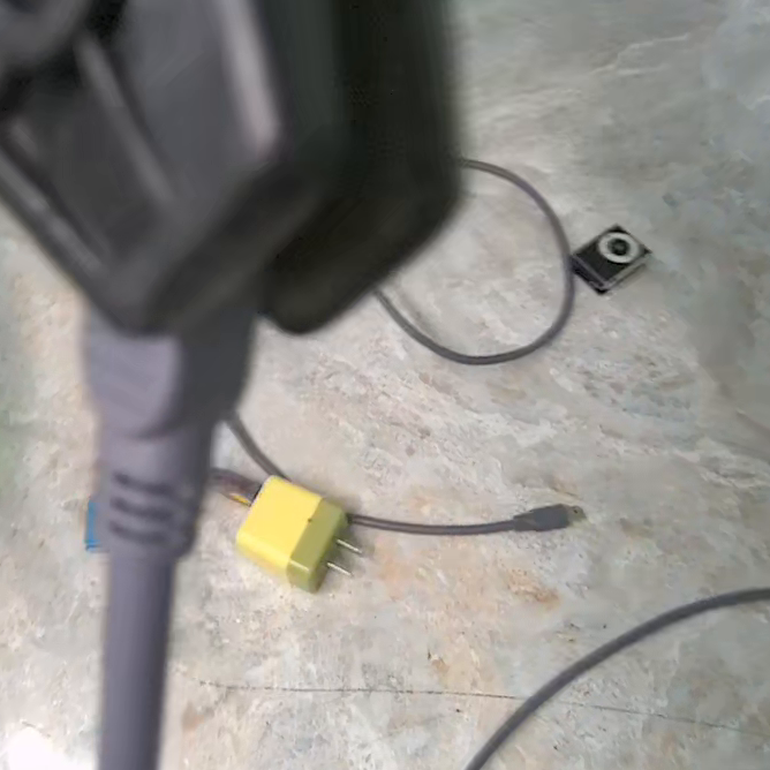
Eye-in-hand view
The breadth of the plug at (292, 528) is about five centimetres.
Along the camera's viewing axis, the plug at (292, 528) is forty centimetres out.
